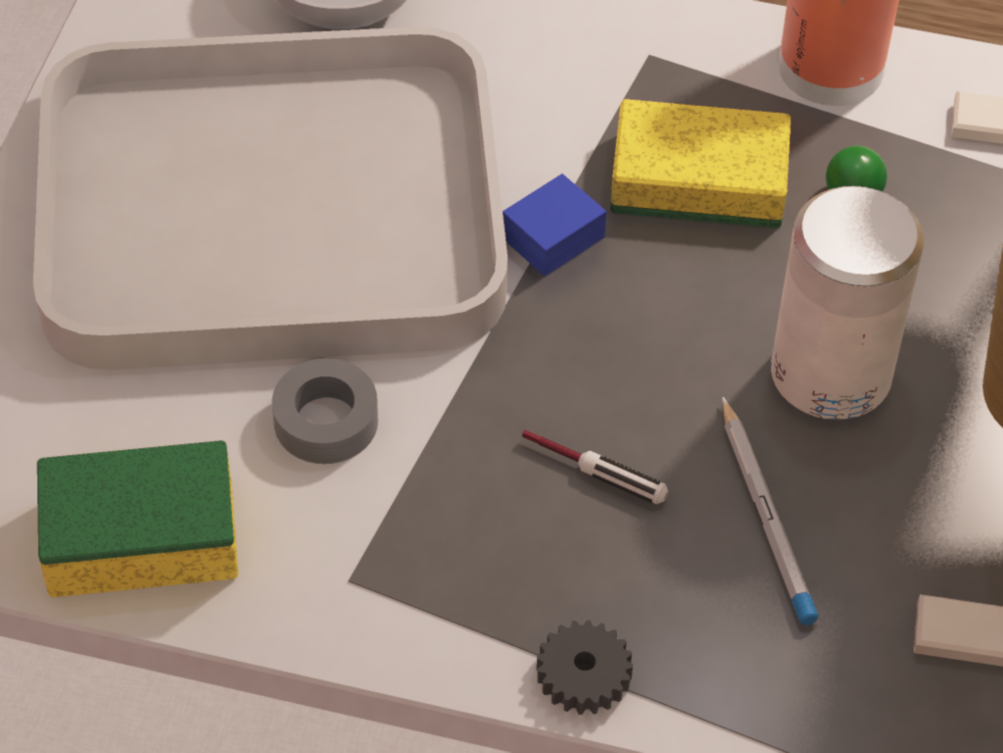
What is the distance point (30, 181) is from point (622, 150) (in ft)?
1.12

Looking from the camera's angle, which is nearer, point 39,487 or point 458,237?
point 39,487

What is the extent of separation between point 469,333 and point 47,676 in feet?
3.04

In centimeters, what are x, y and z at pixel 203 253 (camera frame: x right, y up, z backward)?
(-16.8, 6.9, -136.3)

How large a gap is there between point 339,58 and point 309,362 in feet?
0.76

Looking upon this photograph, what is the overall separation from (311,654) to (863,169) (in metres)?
0.42

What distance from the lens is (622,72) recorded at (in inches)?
57.45

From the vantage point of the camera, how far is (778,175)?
1.37m

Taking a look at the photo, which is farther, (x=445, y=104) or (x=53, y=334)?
(x=445, y=104)

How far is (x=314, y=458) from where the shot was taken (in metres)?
1.28

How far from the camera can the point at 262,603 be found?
1.23m

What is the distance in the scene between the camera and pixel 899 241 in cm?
121.8

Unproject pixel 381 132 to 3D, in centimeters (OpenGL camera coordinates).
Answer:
(-7.1, 14.3, -142.0)

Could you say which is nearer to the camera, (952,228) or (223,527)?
(223,527)

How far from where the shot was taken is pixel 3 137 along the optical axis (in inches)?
98.56

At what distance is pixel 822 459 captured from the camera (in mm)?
1286

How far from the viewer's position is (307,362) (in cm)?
129.8

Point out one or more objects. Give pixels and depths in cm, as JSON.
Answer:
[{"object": "gear", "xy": [578, 681], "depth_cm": 118.8}]
